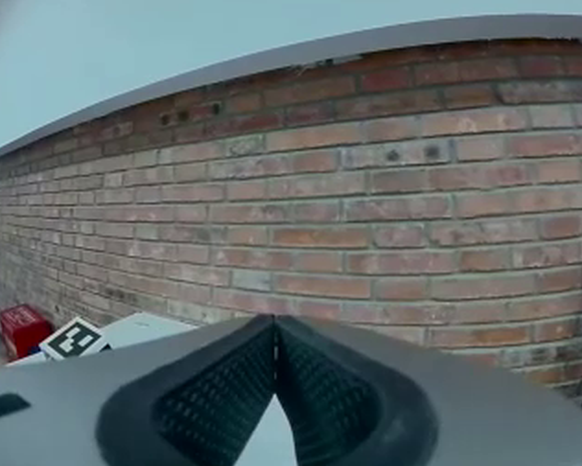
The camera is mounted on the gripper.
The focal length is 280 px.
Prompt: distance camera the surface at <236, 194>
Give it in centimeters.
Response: 69.2

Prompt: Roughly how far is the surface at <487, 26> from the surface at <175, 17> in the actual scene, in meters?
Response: 0.706

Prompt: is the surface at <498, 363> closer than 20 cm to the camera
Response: No.

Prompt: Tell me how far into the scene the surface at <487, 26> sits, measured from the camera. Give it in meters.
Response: 0.360

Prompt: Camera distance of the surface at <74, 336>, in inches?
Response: 11.4

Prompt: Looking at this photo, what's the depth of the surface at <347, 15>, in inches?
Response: 16.1

